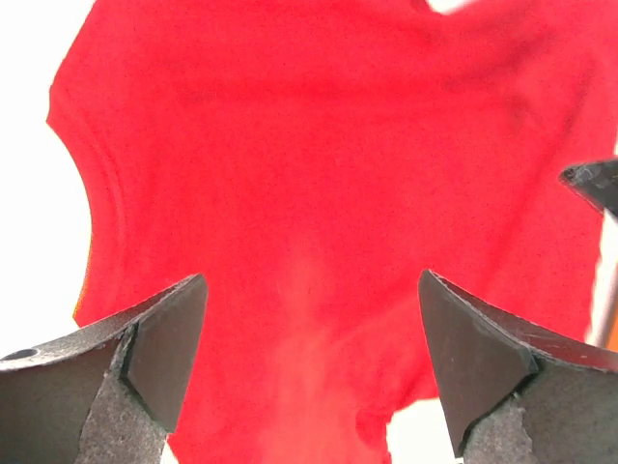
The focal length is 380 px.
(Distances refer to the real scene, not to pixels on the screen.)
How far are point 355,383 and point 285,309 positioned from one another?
0.125m

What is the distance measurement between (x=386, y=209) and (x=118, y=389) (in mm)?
319

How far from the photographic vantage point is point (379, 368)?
1.348ft

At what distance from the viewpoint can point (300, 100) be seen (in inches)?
12.42

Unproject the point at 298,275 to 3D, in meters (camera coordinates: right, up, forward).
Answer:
(-0.014, -0.039, 0.349)

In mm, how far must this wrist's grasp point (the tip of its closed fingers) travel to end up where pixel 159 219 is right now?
181

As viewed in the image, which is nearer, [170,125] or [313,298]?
[170,125]

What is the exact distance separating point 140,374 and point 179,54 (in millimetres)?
247

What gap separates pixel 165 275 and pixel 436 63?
0.316 meters

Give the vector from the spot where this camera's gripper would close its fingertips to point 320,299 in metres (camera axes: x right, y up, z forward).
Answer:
(0.007, -0.044, 0.213)

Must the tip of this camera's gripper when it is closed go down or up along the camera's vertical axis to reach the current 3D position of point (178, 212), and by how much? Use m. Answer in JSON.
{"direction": "up", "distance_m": 0.035}

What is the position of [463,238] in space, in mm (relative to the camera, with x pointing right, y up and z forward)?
(168, -5, 427)

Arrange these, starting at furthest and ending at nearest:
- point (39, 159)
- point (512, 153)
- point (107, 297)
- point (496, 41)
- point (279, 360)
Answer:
point (512, 153) > point (496, 41) > point (279, 360) > point (107, 297) > point (39, 159)

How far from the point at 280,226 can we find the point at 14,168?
7.54 inches

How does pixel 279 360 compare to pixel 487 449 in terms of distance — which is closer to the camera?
pixel 487 449

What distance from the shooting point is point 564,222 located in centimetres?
49.5

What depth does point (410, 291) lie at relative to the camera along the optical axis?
404 millimetres

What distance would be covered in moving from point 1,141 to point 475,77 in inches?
16.19

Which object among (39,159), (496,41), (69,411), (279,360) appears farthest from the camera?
(496,41)

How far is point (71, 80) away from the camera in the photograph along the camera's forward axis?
0.812ft

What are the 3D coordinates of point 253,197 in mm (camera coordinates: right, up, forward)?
(-50, 30, 314)

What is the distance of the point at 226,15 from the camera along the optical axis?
0.278 m

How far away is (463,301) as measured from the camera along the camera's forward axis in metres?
0.109

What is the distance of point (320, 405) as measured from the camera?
1.277 ft

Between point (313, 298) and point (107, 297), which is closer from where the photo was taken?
point (107, 297)

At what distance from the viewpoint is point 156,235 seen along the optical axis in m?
0.287

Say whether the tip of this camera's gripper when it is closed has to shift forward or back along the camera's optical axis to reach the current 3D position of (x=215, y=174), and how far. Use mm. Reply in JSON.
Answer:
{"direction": "forward", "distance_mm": 149}
